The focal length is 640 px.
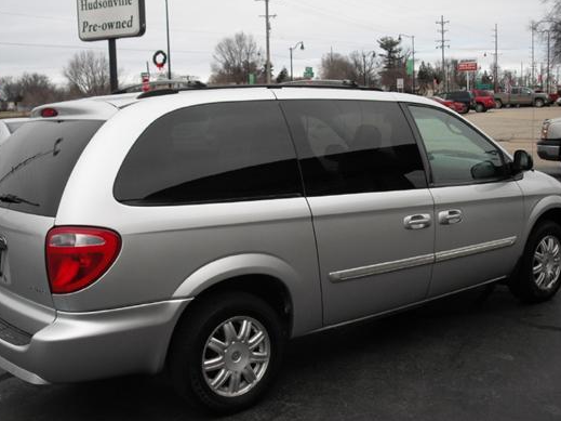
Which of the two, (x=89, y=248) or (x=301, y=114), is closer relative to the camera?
(x=89, y=248)

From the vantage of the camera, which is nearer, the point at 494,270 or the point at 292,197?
the point at 292,197

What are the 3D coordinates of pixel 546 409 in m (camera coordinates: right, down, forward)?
(1.40, 1.05, 3.44)

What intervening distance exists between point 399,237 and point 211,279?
1.36m

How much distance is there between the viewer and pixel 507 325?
15.6 feet

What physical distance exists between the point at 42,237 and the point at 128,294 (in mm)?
479

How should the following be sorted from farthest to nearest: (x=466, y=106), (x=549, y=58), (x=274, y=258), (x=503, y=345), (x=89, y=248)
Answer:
(x=549, y=58) → (x=466, y=106) → (x=503, y=345) → (x=274, y=258) → (x=89, y=248)

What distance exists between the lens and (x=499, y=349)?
4.30 metres

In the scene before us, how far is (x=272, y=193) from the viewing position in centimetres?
349

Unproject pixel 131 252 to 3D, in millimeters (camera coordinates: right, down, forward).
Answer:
(-689, 195, 2962)

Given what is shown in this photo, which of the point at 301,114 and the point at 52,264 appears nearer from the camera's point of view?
the point at 52,264

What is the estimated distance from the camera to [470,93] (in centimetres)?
4982

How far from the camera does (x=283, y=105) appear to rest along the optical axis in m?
3.74

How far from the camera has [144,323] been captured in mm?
3030

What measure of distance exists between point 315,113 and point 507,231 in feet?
6.05

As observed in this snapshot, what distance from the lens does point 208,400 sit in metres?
3.29

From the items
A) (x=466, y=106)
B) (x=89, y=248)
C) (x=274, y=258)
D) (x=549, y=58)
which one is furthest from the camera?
(x=549, y=58)

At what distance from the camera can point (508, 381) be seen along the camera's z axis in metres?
3.79

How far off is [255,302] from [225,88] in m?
1.25

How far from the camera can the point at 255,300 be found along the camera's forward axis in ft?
11.2

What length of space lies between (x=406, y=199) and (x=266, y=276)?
1140mm

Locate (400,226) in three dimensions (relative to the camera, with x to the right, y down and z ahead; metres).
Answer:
(0.74, 0.10, 4.00)

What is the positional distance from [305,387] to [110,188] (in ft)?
5.44
